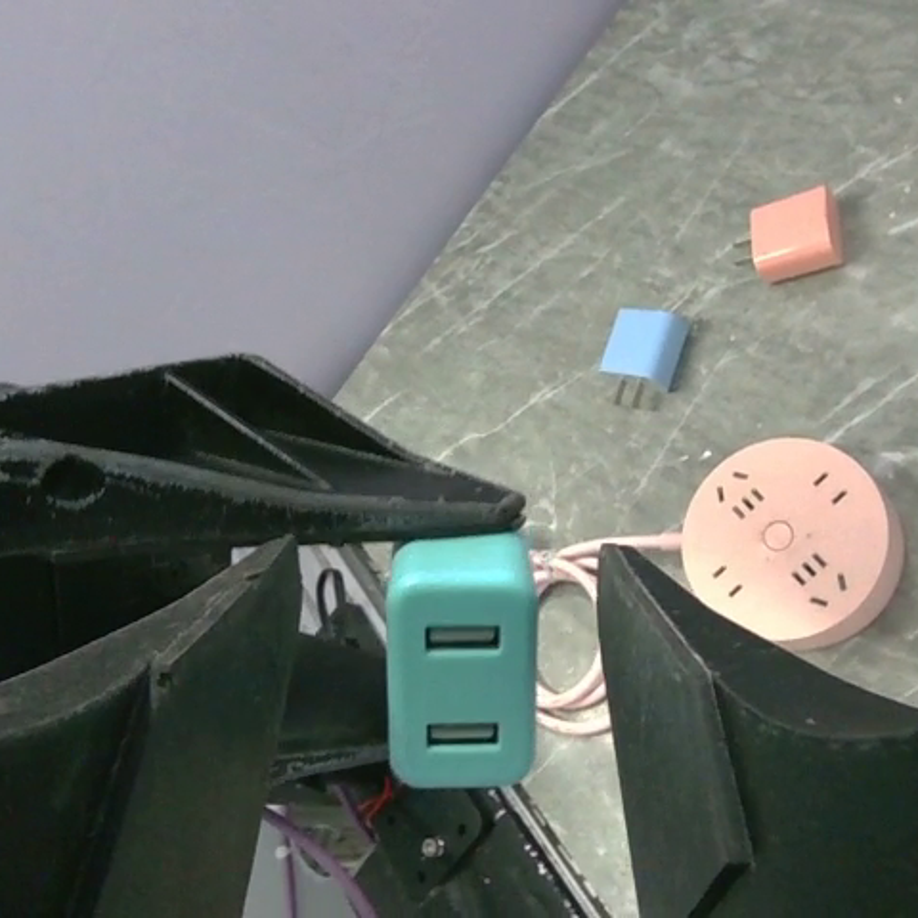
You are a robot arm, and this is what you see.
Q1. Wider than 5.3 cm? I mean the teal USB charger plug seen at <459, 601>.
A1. Nope

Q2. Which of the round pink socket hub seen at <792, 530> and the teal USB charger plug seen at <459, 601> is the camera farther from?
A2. The round pink socket hub

